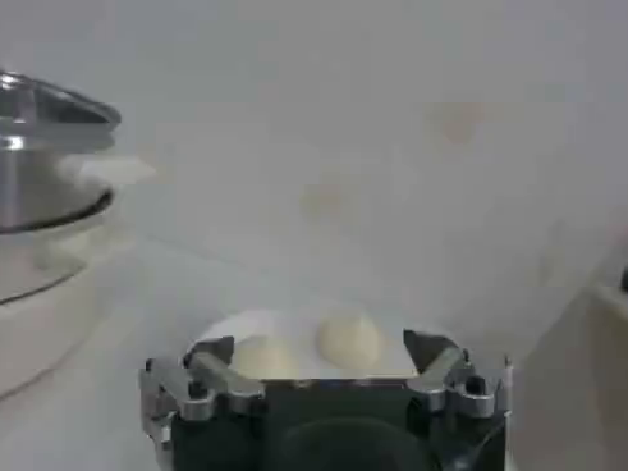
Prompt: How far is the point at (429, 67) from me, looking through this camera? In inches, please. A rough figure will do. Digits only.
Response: 24

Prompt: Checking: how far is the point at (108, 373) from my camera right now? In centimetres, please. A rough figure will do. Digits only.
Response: 41

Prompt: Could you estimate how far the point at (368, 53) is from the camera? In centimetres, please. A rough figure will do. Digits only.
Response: 60

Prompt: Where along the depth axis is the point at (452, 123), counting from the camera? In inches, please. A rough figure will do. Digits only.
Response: 24

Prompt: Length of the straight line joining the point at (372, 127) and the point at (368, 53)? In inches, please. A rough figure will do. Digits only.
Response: 4

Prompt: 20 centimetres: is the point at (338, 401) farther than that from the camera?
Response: Nope

